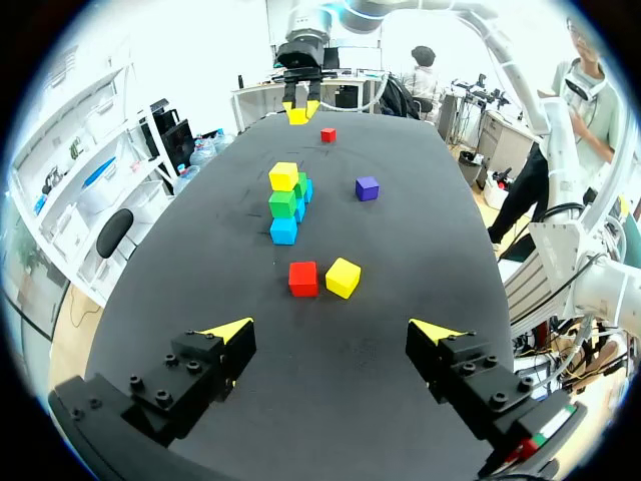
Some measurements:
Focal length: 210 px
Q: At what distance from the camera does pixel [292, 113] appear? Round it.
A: 36cm or so.
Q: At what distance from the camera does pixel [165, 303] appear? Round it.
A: 24cm or so.
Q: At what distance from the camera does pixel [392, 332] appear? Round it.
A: 22cm or so.
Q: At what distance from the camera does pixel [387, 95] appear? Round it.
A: 108cm or so.
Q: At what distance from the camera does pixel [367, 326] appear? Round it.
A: 23cm or so.
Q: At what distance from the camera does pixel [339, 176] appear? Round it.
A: 41cm or so.
